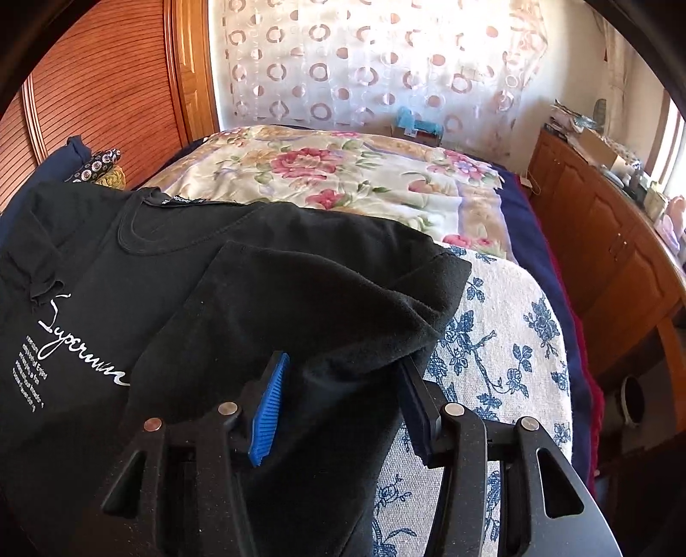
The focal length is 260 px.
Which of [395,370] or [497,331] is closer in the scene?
[395,370]

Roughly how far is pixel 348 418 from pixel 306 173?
33.90 inches

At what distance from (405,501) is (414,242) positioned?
160 mm

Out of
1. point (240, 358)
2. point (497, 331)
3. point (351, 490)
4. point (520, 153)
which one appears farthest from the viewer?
point (520, 153)

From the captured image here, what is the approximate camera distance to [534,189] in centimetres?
135.4

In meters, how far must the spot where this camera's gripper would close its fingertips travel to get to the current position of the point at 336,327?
0.02

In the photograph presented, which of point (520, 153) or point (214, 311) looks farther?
point (520, 153)

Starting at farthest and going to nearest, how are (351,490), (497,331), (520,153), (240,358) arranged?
(520,153) > (497,331) > (240,358) > (351,490)

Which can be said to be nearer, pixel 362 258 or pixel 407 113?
pixel 362 258

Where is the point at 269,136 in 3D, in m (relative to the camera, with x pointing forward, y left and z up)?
(1.053, 0.316, 0.727)

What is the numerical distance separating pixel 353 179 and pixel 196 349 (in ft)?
2.60

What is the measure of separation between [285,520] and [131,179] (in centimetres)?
118.8

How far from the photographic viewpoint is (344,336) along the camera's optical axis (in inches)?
4.98

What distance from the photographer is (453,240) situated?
2.073ft

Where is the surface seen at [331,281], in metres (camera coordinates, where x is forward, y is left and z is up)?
(0.144, 0.004, 0.007)

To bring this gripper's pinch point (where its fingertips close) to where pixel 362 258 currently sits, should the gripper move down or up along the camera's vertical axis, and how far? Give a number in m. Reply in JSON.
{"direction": "up", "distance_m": 0.061}

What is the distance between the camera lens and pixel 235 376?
122 mm

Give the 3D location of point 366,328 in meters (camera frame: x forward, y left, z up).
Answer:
(0.125, -0.013, -0.016)

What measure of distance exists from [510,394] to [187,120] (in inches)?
56.85

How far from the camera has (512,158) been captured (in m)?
1.41

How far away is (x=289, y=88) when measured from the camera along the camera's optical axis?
1.45 m

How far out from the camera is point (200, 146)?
993mm

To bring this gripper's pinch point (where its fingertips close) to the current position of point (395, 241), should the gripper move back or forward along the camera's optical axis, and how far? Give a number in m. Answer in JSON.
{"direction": "forward", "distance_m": 0.055}

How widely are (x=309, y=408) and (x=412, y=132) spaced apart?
1.72 metres

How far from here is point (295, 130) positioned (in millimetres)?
1097

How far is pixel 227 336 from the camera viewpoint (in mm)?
135

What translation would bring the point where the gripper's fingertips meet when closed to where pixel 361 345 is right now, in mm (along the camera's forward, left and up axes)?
(-13, -9, 14)
